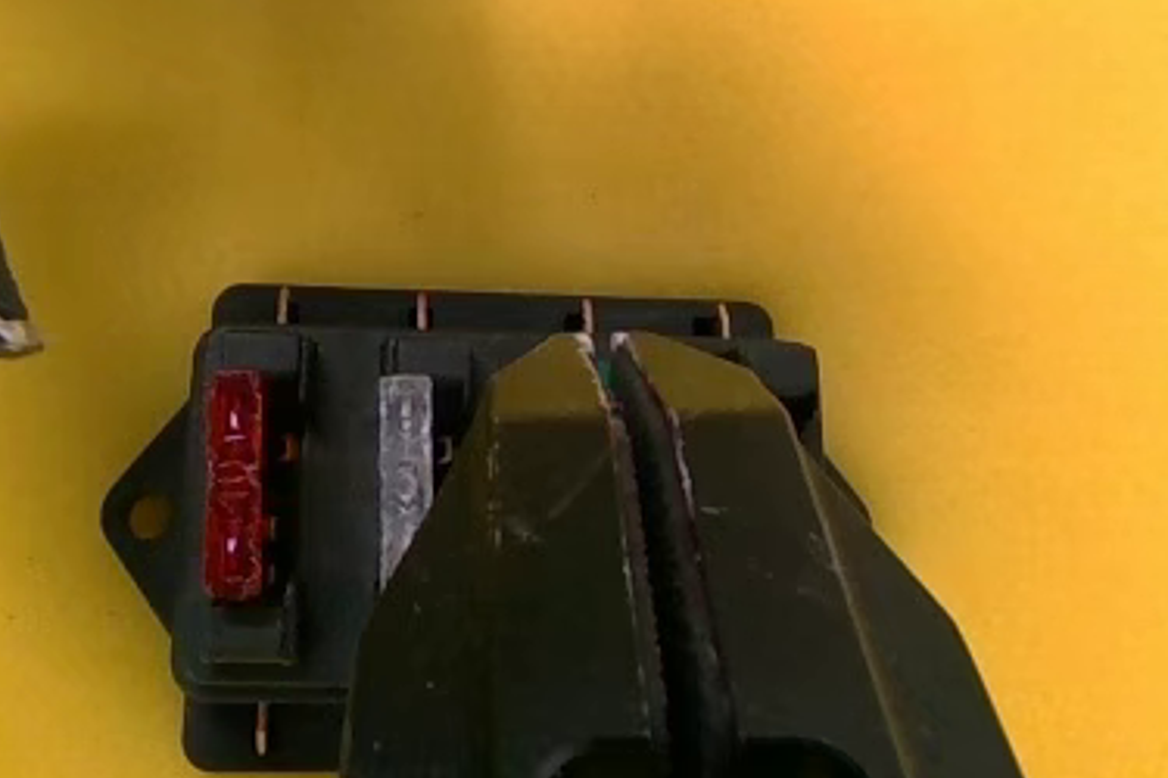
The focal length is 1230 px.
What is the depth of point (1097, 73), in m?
0.149
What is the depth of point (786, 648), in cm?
6.2
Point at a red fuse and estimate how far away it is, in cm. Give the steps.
Pixel: (238, 530)
Edges: (238, 371), (238, 602)
Apparent size = 602 − 371 = 231 px
Real size ≈ 2.1 cm
Depth = focal length × real size / apparent size = 1230 × 2.1 / 231 = 11.2 cm
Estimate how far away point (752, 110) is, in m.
0.149
